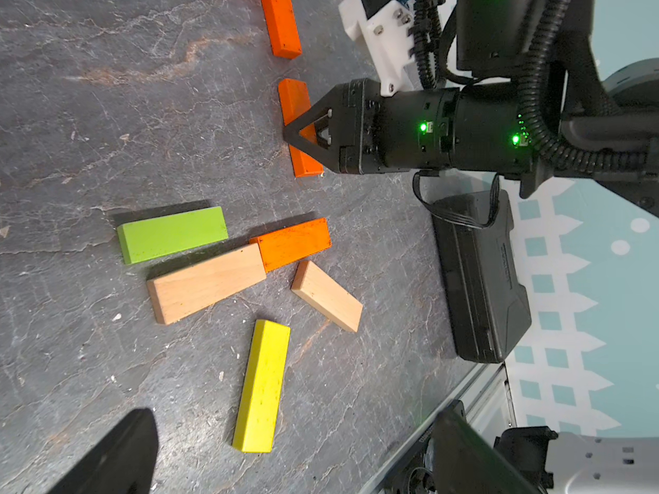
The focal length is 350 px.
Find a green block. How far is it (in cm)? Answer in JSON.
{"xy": [155, 238], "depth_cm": 23.5}
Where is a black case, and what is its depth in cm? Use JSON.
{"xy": [485, 295], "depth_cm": 49.7}
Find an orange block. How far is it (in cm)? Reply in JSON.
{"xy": [288, 244], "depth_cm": 31.4}
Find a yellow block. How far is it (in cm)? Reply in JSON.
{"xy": [267, 359], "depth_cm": 28.2}
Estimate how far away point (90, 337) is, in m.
0.212
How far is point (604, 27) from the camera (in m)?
0.528
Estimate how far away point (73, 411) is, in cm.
20.1
